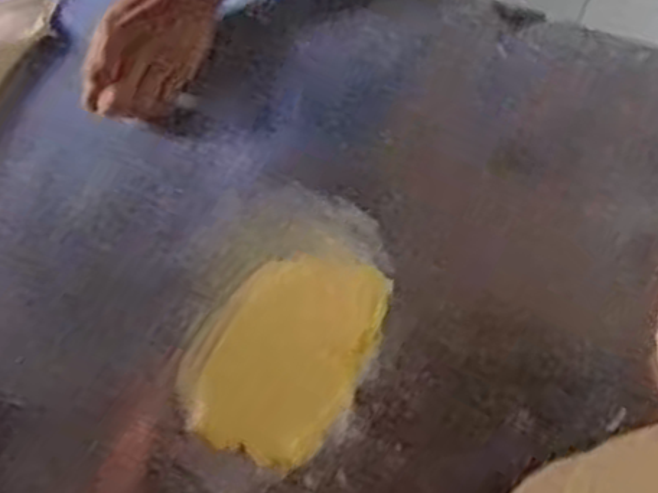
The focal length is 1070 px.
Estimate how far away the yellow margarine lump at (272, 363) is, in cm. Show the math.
Endpoints: (355, 257), (256, 465)
Physical span ≈ 14.8 cm
Span in pixels = √((355 − 256)² + (465 − 257)²) = 230 px
Distance = focal length × physical span ÷ span in pixels = 1070 × 14.8 ÷ 230 = 68.9 cm
